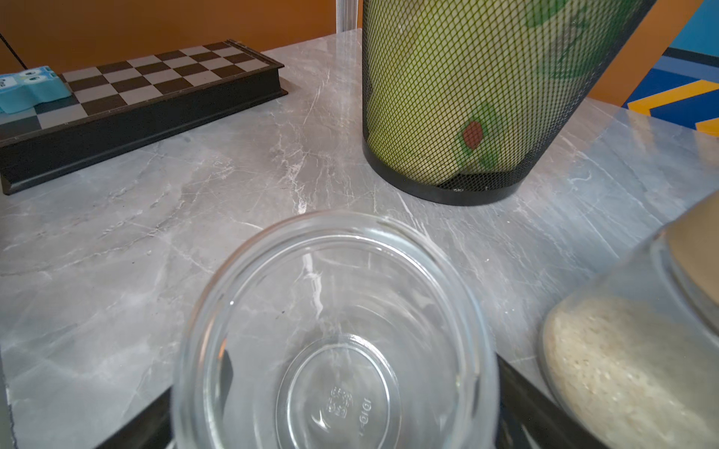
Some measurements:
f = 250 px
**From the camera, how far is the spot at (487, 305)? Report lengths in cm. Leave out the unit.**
18.0

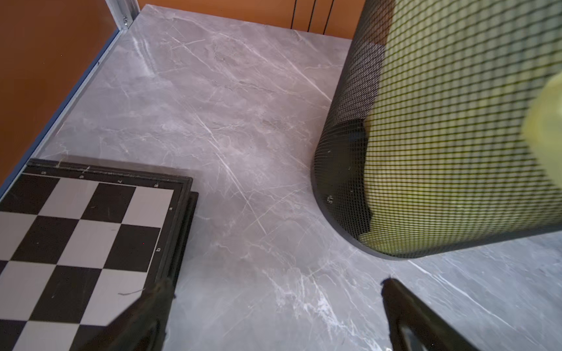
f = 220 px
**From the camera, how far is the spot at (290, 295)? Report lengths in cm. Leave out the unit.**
22.5

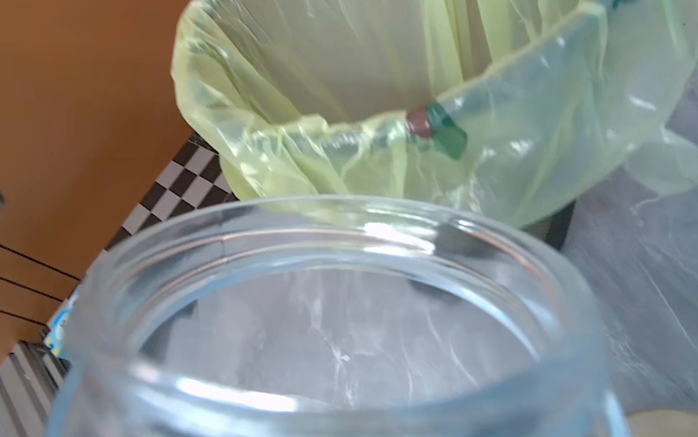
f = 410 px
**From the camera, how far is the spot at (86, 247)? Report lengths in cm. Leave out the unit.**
61.5

